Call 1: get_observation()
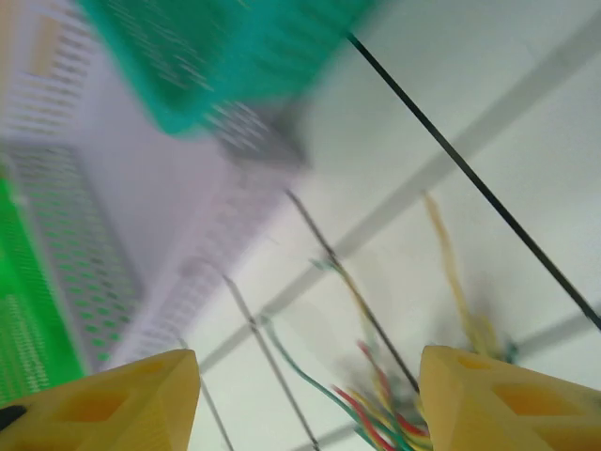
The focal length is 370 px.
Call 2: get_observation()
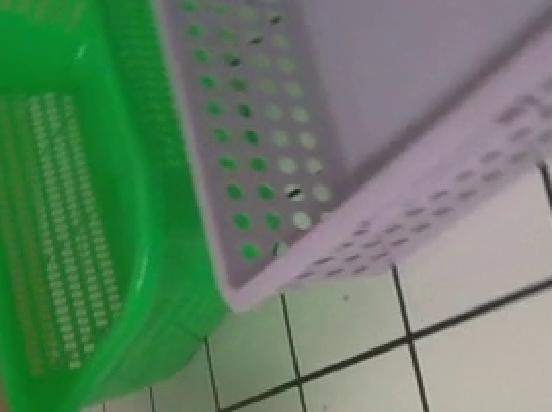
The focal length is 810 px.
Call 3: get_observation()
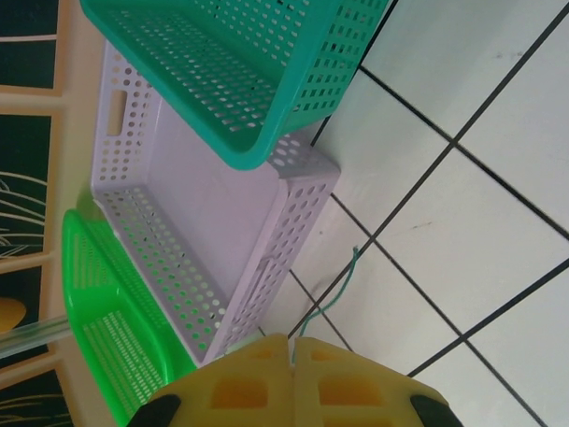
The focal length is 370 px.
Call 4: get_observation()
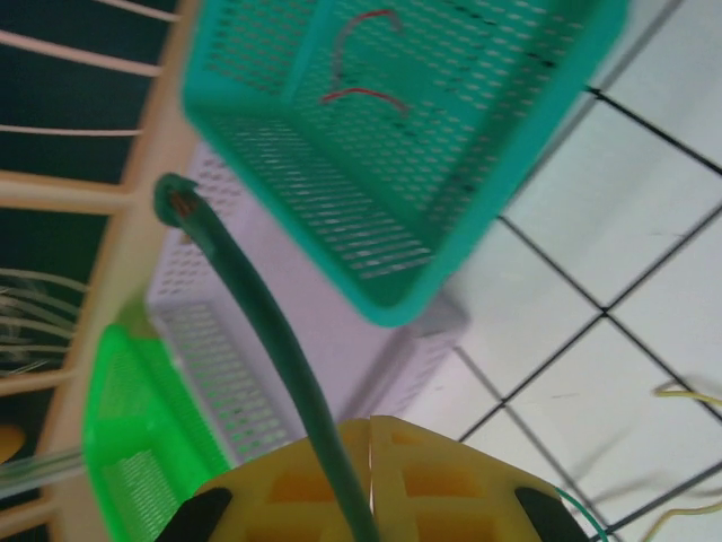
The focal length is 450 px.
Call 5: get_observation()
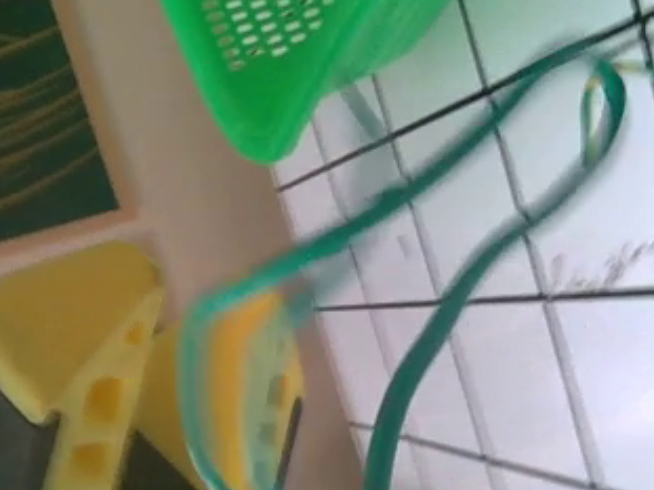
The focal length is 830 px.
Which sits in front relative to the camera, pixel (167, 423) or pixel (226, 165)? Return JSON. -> {"answer": "pixel (167, 423)"}
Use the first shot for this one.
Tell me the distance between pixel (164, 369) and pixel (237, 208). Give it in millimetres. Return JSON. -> {"answer_mm": 158}
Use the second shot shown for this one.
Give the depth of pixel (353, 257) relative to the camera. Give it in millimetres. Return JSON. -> {"answer_mm": 342}
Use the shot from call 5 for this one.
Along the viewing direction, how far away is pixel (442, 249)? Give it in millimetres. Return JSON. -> {"answer_mm": 468}
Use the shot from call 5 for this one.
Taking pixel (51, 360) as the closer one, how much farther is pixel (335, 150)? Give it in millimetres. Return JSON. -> {"answer_mm": 408}
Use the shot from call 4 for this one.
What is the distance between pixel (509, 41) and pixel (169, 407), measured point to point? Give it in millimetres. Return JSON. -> {"answer_mm": 478}
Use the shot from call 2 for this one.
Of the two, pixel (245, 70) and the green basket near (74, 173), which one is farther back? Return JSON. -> {"answer": "green basket near (74, 173)"}
